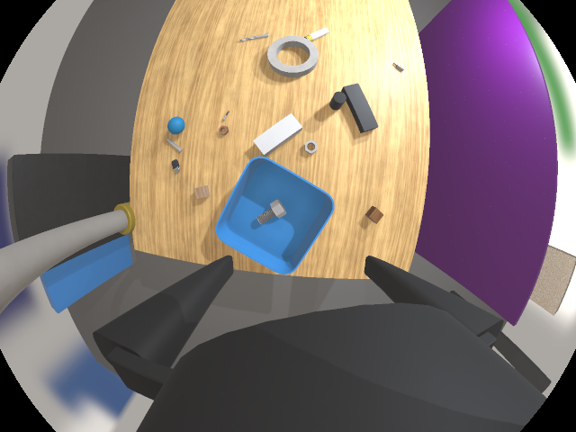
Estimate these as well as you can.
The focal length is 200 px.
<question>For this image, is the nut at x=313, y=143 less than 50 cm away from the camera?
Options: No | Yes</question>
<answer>Yes</answer>
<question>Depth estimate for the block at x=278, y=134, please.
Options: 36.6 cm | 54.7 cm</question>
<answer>36.6 cm</answer>
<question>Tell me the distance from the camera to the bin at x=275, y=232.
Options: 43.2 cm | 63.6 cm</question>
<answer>43.2 cm</answer>
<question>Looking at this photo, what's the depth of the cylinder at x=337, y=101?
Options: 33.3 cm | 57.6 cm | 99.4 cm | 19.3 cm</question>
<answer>33.3 cm</answer>
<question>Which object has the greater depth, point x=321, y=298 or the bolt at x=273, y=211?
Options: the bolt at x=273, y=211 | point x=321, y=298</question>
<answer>point x=321, y=298</answer>
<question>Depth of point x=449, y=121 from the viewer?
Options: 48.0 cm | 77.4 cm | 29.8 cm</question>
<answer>48.0 cm</answer>
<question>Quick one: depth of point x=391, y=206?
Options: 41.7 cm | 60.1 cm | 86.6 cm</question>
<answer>41.7 cm</answer>
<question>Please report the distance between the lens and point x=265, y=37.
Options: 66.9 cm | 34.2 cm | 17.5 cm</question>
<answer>34.2 cm</answer>
